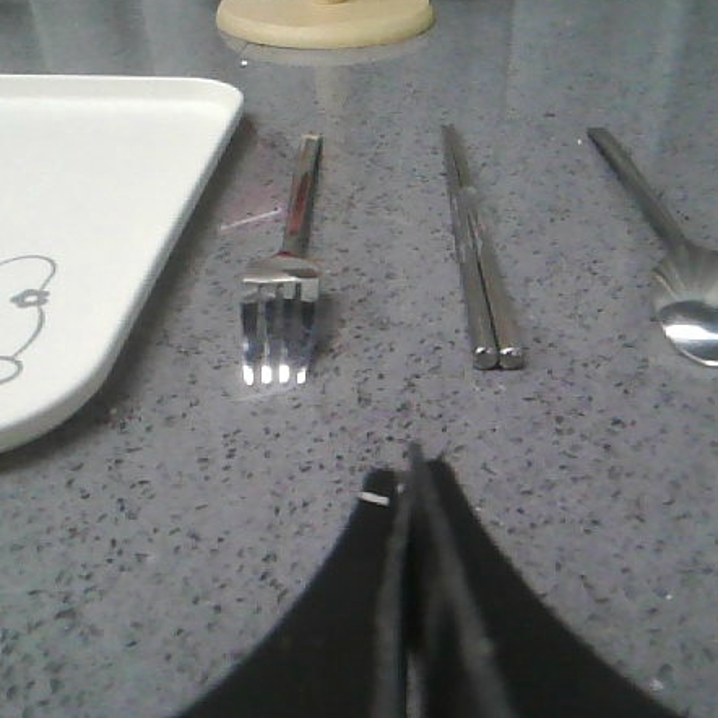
Question: State the lateral offset of the silver fork near [286, 272] with respect to the gripper tips. In m, please. Round it.
Answer: 0.04 m to the left, approximately.

Question: Which way is the spoon near [694, 268] from the gripper, left or right?
Answer: That's right.

Question: 0.08 m forward along the gripper axis — would that still leave it short of the spoon near [694, 268]? Return a boolean.
Answer: true

Question: Along the gripper's forward direction, how far do the fingertips have left to the silver fork near [286, 272]? In m, please. Round it.
Answer: 0.12 m forward.

